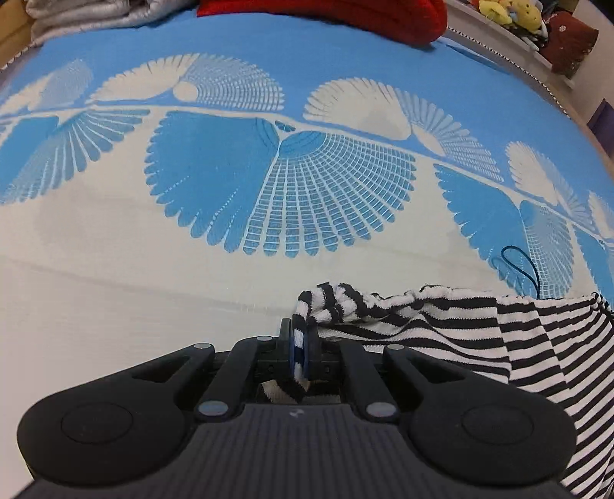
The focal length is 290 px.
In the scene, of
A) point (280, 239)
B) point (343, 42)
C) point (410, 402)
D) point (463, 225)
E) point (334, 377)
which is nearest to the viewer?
point (410, 402)

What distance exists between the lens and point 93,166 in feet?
0.65

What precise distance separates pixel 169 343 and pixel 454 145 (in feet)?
1.15

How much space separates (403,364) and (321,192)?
6.29 inches

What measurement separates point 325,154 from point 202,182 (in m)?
0.11

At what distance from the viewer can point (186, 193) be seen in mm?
197

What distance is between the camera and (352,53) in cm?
37.4

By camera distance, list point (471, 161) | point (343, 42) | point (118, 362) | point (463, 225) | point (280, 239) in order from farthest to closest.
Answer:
point (343, 42)
point (471, 161)
point (463, 225)
point (280, 239)
point (118, 362)

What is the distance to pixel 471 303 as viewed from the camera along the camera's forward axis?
0.16 m

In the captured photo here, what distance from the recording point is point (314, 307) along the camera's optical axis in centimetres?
14.4

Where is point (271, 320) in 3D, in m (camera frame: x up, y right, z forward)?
(-0.036, -0.019, 0.163)

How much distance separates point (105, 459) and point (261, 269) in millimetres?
147

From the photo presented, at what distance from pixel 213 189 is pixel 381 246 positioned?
13.1cm

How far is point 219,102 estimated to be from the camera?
256mm

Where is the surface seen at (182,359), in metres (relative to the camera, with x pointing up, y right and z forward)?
(-0.033, -0.040, 0.084)

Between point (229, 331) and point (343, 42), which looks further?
point (343, 42)

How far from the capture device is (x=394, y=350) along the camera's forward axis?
93mm

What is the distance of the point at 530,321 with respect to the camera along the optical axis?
0.17 m

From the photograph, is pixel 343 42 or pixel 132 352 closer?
pixel 132 352

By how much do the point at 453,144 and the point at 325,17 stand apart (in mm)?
430

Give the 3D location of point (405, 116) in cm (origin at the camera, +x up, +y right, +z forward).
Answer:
(17.1, 12.3, 29.9)

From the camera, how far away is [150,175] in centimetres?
20.0
